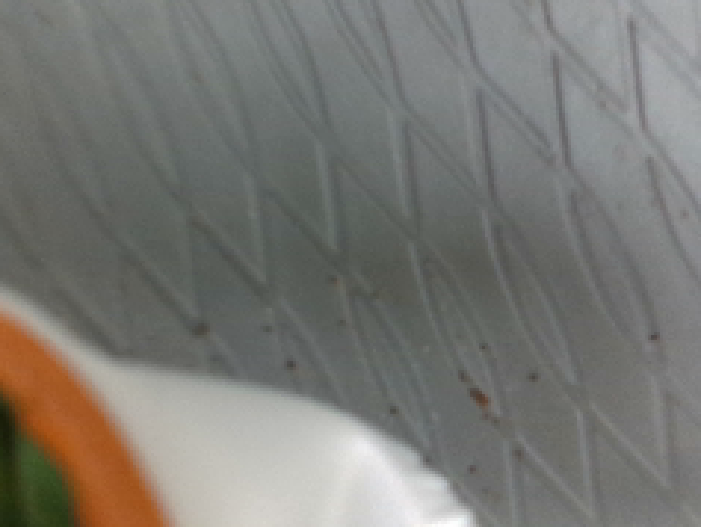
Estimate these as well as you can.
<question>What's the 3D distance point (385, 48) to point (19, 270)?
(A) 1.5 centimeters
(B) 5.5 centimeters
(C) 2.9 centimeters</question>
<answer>B</answer>
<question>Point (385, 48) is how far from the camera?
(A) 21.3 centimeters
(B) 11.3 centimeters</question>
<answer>B</answer>
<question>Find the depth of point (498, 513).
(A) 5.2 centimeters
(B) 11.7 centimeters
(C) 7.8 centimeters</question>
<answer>B</answer>
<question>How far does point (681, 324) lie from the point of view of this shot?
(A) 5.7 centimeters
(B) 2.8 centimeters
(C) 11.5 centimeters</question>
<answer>C</answer>
